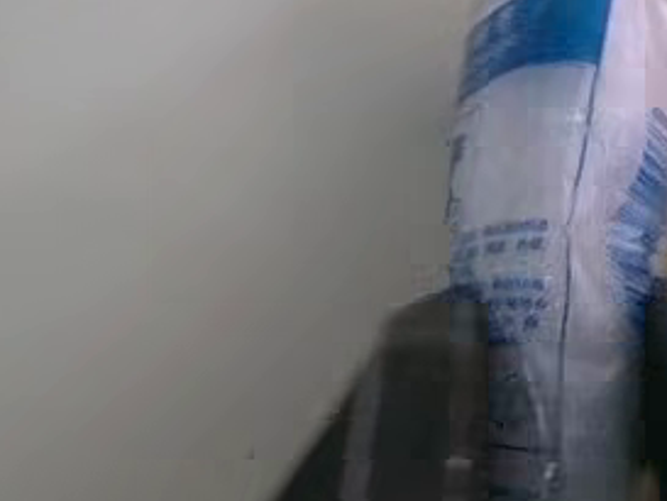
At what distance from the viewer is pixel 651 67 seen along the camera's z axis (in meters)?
0.091

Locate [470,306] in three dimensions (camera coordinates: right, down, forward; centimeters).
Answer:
(1.3, 0.5, 8.8)

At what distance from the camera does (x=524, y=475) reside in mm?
83

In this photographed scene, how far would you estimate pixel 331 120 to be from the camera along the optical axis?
115 millimetres

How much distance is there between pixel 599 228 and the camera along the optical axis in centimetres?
8.6

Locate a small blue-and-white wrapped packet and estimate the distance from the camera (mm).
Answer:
(575, 142), 88 mm

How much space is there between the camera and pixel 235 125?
118 mm

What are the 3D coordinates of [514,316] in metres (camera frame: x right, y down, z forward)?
(0.017, 0.006, 0.086)

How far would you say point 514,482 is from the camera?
0.082 metres

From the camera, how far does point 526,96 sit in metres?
0.092

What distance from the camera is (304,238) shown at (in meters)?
0.111
